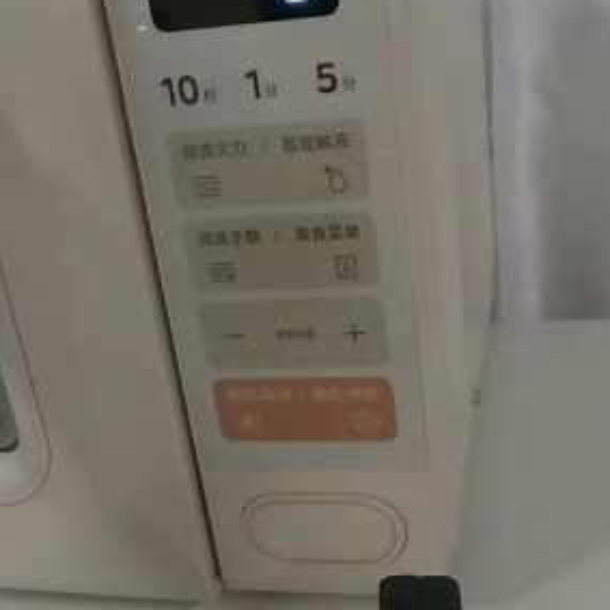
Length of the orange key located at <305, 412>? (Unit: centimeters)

~5.8 centimeters

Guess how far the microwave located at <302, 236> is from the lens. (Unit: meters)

~0.248 meters

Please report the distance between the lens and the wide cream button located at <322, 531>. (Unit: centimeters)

~29.0 centimeters

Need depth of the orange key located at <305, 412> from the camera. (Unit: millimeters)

~272 millimeters

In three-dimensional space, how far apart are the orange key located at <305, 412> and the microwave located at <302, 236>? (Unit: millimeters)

~59 millimeters

